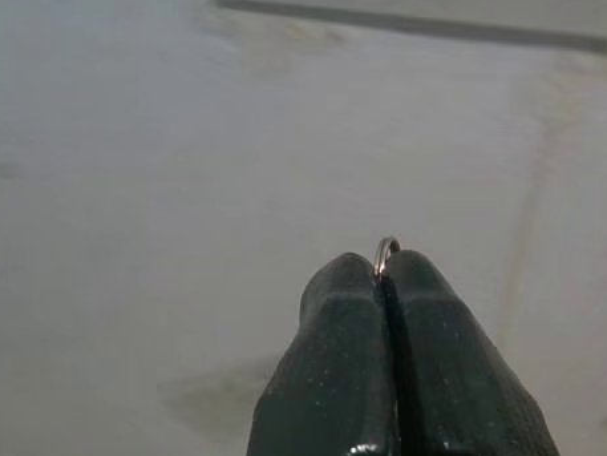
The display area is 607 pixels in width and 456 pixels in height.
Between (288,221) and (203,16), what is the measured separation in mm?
180

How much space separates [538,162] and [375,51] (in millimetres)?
158

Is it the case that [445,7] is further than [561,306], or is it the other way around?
[561,306]

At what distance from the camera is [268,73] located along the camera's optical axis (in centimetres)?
43.1

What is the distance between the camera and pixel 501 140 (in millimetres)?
427

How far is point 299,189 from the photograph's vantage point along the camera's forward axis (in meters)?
0.473

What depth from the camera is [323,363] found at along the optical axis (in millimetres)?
65

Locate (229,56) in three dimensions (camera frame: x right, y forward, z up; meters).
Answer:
(-0.058, 0.429, 0.133)

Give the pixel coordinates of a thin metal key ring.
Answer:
[387, 250]

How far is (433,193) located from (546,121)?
0.103 m

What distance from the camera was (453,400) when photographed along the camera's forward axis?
0.060m

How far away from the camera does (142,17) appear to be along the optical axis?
427 mm

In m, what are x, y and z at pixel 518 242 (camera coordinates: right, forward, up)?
(0.187, 0.464, -0.013)

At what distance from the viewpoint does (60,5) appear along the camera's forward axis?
43.3 centimetres

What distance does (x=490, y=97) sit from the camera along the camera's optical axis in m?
0.412

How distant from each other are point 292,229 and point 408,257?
1.316ft

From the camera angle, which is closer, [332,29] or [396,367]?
[396,367]
